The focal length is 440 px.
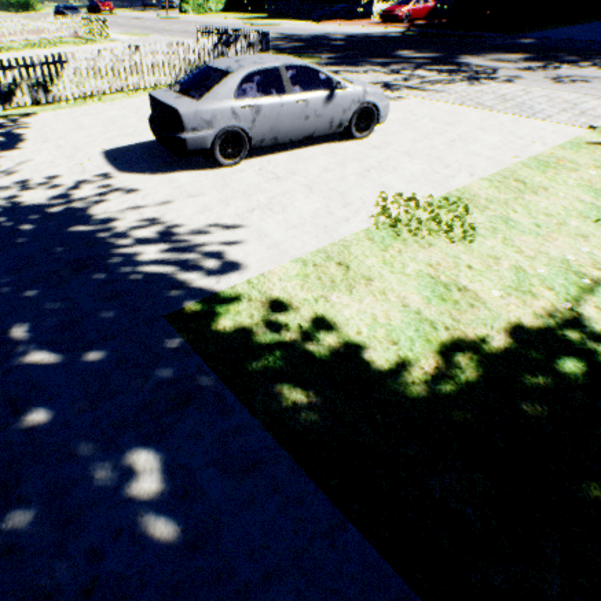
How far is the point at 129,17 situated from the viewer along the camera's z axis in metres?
45.4

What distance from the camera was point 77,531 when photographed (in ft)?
8.74

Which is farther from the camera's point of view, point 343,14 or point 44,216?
point 343,14

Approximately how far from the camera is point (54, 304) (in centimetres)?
439

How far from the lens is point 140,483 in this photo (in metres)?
2.94

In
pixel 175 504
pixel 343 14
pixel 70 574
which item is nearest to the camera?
pixel 70 574

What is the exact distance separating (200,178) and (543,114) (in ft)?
27.6

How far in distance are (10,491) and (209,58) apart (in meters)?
15.1

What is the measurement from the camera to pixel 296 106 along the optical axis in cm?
782

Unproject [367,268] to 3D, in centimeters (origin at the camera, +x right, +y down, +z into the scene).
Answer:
(74, -38, 517)

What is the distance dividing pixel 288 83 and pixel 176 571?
7493 millimetres

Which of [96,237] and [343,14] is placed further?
[343,14]

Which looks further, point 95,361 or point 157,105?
point 157,105

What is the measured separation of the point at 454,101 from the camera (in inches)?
469

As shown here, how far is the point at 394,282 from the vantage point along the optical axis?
4.97 meters

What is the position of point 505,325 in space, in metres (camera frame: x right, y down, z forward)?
(1.91, 0.21, 4.47)

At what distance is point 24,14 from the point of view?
55.1 meters

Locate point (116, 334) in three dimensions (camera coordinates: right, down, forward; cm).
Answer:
(-178, 32, 407)

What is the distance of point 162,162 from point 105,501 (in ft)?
21.4

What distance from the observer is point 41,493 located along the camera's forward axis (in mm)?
2829

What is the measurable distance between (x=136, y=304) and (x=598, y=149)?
8923 mm

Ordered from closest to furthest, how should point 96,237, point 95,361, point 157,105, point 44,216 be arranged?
point 95,361, point 96,237, point 44,216, point 157,105

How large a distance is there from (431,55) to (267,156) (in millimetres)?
14213
